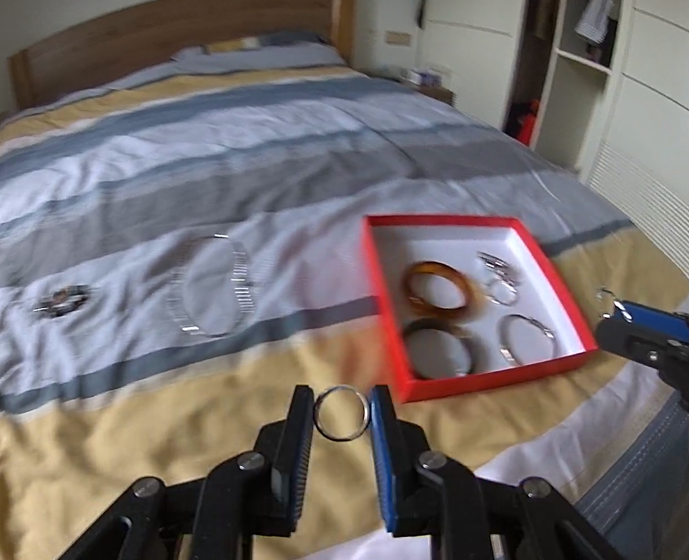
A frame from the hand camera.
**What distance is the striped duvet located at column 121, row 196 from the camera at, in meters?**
0.480 m.

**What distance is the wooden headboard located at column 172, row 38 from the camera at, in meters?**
1.226 m.

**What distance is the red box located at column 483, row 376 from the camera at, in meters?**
0.251 m.

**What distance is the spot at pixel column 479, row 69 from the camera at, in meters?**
1.465 m.

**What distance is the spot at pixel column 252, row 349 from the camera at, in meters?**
0.285 m.

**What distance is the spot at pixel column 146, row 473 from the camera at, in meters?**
0.191 m.

